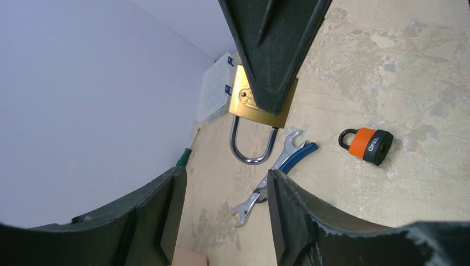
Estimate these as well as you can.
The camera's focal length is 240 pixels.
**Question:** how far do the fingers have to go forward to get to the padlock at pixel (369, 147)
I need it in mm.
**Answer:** Roughly 114 millimeters.

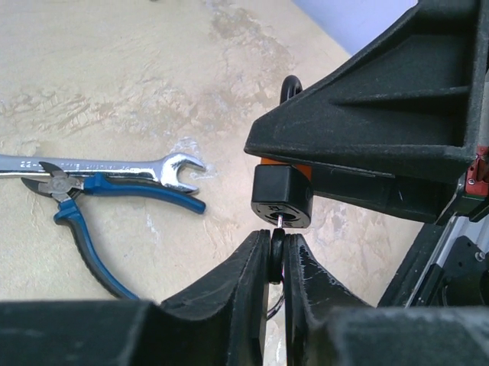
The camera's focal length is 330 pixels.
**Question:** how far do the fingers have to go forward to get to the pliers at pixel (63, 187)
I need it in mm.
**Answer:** Roughly 108 millimeters.

